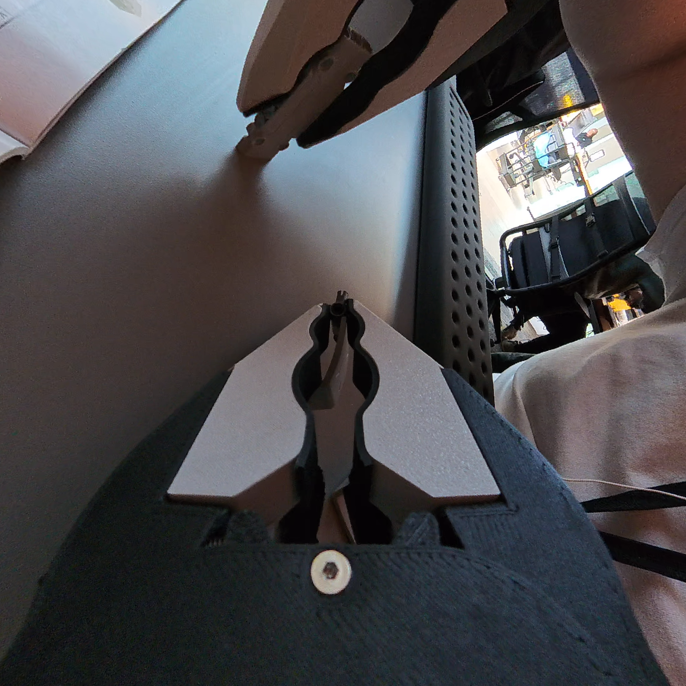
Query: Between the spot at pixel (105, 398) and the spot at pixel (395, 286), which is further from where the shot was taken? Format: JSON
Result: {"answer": "spot at pixel (395, 286)"}
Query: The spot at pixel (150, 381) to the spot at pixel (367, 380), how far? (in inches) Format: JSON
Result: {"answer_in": 2.9}
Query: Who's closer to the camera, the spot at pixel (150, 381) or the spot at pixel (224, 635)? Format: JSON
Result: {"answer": "spot at pixel (224, 635)"}
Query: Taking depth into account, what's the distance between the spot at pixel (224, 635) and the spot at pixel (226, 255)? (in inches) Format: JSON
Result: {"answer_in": 5.3}
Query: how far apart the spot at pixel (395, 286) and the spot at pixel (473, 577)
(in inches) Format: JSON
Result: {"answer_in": 8.4}
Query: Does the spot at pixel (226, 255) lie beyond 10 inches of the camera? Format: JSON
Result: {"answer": false}
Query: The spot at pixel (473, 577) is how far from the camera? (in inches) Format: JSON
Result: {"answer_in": 2.0}
